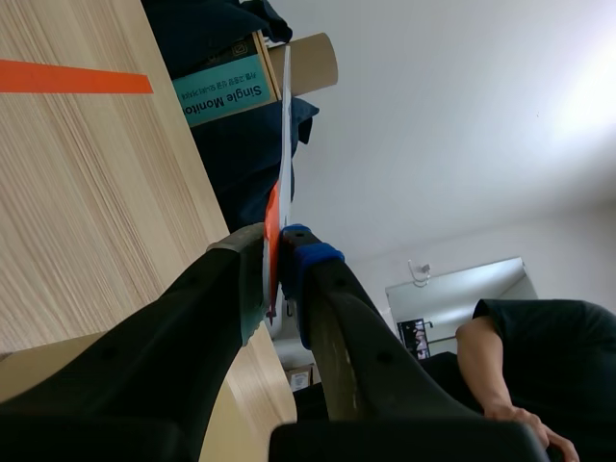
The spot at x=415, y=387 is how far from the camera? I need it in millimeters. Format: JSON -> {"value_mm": 60}
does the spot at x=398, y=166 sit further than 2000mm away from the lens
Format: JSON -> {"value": false}
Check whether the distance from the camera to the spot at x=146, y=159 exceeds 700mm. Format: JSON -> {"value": false}
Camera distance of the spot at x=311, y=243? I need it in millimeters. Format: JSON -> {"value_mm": 110}
